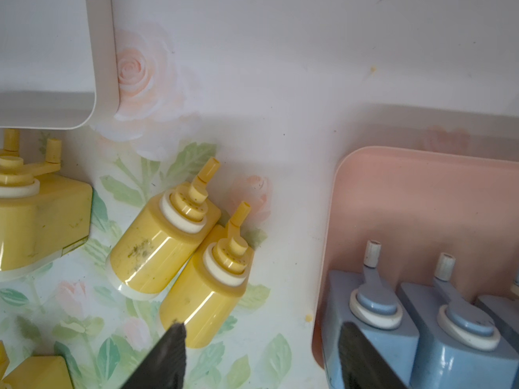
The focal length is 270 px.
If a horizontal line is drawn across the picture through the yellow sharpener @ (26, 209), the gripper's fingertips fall below it.
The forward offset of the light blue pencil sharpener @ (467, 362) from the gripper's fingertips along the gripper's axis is 4.3 cm.
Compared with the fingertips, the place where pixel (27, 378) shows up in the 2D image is lower.
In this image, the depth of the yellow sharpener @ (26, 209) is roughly 19.6 cm.
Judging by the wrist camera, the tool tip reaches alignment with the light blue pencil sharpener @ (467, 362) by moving down.
